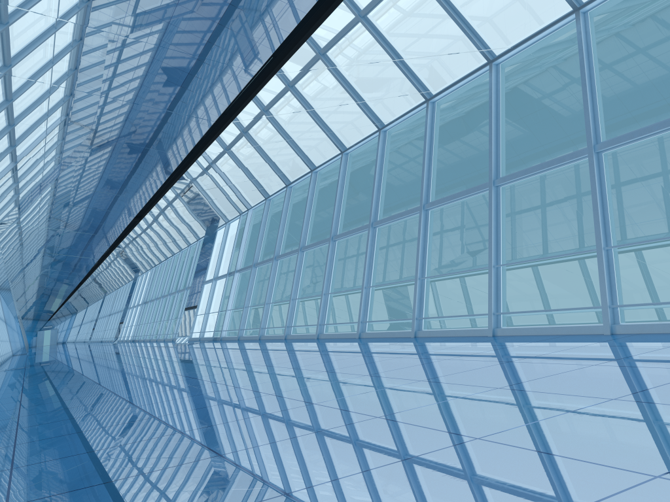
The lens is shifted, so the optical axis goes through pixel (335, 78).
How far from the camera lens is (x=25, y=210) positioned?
1536cm

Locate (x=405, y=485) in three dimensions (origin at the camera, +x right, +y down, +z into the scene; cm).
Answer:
(28, 160, 217)

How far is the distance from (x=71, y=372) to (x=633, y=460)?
12.9 metres

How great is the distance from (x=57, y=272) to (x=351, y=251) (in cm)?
1742

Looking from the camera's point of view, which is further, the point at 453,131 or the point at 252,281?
the point at 453,131

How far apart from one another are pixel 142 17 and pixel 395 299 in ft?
115

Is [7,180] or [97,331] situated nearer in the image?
[7,180]

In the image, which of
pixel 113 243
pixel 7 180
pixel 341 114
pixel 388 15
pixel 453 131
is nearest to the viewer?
pixel 388 15

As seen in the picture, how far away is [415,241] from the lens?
4053 cm

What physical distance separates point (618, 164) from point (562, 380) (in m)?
55.4

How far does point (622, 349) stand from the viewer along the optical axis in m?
5.07

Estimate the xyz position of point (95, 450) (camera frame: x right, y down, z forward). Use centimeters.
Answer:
(-154, 240, 356)

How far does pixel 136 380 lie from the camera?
806 centimetres

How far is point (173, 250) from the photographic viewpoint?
29.0 metres

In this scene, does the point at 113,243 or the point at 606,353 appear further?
the point at 113,243

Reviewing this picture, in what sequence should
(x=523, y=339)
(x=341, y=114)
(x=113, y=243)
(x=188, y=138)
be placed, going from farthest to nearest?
(x=113, y=243) → (x=341, y=114) → (x=188, y=138) → (x=523, y=339)

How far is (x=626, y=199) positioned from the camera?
51.6m

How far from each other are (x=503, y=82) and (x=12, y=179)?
47399mm

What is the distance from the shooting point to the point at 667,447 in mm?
2231

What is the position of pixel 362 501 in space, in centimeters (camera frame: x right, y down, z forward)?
(10, 158, 207)

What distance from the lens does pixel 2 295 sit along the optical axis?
57.1ft

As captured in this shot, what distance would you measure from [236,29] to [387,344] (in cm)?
585

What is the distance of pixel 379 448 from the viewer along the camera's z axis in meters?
2.76
